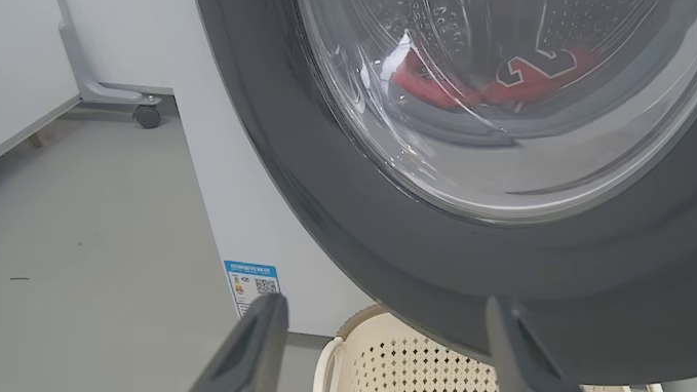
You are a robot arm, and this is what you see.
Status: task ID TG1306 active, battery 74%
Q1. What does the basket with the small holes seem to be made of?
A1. Plastic

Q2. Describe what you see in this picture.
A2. A front-loading washing machine with a red item marked with a number inside its drum stands on a grey floor, with a perforated cream basket below the door and two gripper fingers at the bottom edge.

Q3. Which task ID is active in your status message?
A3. TG1306

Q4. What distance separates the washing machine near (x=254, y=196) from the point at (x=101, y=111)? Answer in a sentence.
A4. A straight line from the washing machine near (x=254, y=196) to the point at (x=101, y=111) would be 1007 mm long.

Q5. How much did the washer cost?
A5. I can't tell its price from the photo.

